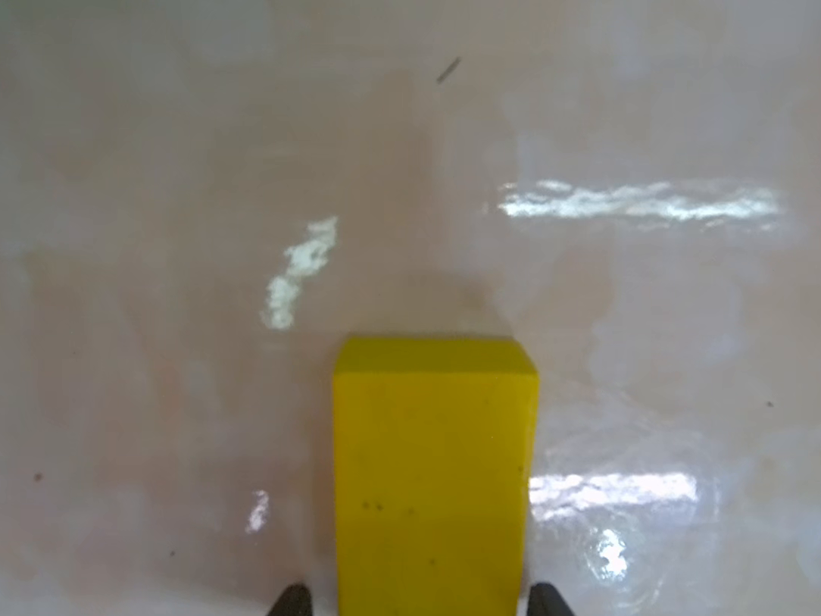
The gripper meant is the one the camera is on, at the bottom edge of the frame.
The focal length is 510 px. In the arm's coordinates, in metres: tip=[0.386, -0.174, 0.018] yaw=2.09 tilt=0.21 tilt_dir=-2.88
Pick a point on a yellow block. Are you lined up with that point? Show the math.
Yellow block: at (434, 529)
Spot straight below the gripper: (424, 608)
Gap right in the image ≈ 0.002 m
Gap up in the image ≈ 0.025 m
Image right, in the arm's axes = (cos(yaw), sin(yaw)) = (cos(2.09), sin(2.09)) = (-0.496, 0.868)
Image up, in the arm's axes = (-sin(yaw), cos(yaw)) = (-0.868, -0.496)
Move = gap right * image right + gap up * image up = 0.002 * (-0.496, 0.868) + 0.025 * (-0.868, -0.496) = (-0.023, -0.011) m
New position = tip + move = (0.386, -0.174) + (-0.023, -0.011) = (0.363, -0.185) m
Length of the move = sqrt((-0.023)^2 + (-0.011)^2) = 0.025 m
Lined up (within 0.02 m)? 0.025 >= 0.02, so no
